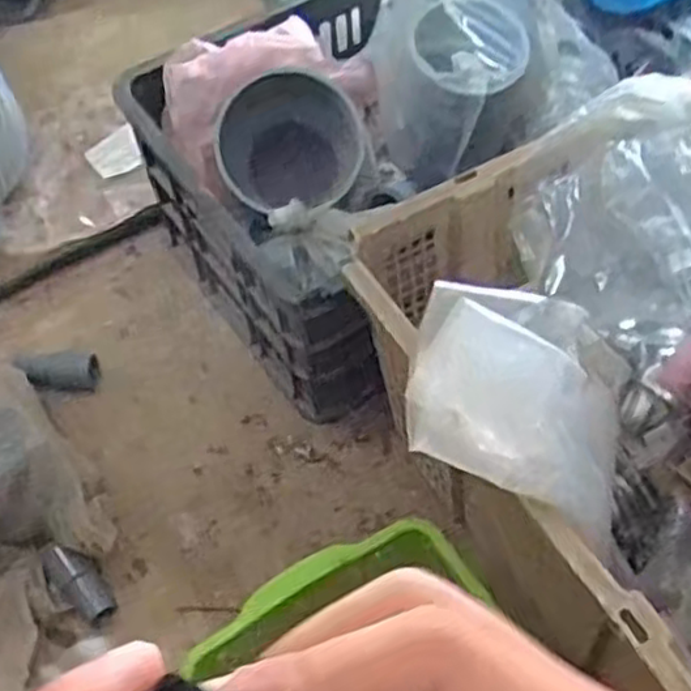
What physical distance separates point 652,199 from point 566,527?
27.2 centimetres

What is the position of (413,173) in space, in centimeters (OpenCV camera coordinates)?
(6.4, -15.9, 81.0)

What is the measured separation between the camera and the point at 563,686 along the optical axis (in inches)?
5.24

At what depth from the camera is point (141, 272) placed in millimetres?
917

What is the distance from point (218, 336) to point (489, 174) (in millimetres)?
354

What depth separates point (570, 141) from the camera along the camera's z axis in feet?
1.999

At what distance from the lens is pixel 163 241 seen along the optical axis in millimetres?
933

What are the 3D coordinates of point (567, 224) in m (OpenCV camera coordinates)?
(0.161, -0.087, 0.628)

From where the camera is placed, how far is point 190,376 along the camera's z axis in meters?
0.853

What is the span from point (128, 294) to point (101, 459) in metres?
0.188

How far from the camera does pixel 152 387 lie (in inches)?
33.47

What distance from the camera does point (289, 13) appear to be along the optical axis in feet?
2.728

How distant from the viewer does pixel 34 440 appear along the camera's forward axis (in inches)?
25.97

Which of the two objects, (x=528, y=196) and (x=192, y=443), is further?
(x=192, y=443)

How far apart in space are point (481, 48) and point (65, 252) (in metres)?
0.473

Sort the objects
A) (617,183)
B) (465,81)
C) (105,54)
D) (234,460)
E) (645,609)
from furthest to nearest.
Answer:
(105,54) > (234,460) > (465,81) > (617,183) > (645,609)

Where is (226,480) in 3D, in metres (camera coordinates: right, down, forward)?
(-0.107, 0.122, 0.773)

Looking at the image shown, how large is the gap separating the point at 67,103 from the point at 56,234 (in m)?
0.209

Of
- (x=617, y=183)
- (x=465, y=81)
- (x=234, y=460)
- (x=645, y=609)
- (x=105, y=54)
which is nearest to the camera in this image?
(x=645, y=609)

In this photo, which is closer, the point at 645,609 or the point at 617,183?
the point at 645,609

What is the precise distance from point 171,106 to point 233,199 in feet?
0.373

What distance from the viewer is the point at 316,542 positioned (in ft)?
2.431

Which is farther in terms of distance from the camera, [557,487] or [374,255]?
[374,255]
